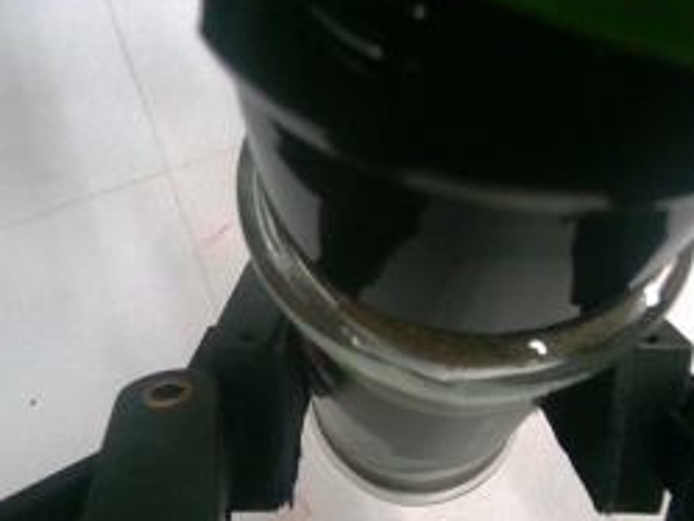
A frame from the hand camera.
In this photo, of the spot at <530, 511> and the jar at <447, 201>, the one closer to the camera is the jar at <447, 201>.
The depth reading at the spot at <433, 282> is 2 inches.
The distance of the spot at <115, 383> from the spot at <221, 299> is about 2 inches.
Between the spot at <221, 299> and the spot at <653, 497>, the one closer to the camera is the spot at <653, 497>.
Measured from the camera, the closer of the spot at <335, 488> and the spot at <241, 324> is the spot at <241, 324>.
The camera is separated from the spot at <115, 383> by 9 inches.
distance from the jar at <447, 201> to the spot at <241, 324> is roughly 2 inches
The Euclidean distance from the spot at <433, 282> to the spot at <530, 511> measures 6 inches.
